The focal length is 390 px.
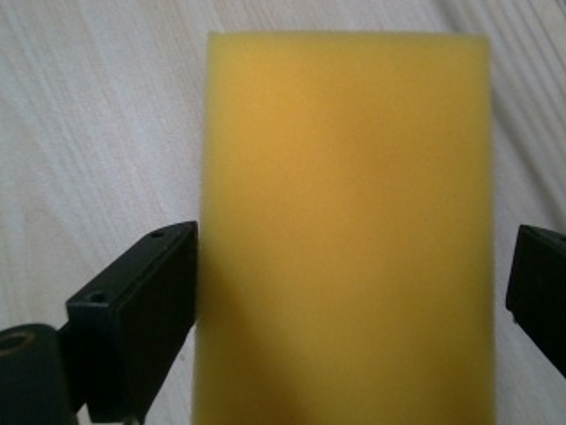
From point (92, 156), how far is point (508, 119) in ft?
0.44

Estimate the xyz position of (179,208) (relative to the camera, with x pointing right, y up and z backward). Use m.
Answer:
(-0.032, 0.001, -0.124)

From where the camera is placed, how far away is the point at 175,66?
128 millimetres

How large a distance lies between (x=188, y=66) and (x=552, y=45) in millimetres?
119

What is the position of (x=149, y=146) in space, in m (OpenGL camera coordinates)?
(-0.042, 0.021, -0.127)

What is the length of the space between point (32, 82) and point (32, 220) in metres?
0.04

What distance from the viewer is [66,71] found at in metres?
0.13

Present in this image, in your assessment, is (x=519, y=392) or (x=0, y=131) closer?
(x=519, y=392)

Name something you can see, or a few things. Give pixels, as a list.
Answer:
- sponge (344, 232)

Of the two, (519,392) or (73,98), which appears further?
(73,98)

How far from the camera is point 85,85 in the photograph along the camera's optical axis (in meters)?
0.13

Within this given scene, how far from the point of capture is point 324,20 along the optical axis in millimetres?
125

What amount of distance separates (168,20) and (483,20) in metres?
0.10

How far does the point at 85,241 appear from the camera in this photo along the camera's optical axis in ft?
0.41

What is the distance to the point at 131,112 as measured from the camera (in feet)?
0.42

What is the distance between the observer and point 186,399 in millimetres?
115

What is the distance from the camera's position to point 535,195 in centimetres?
11.5
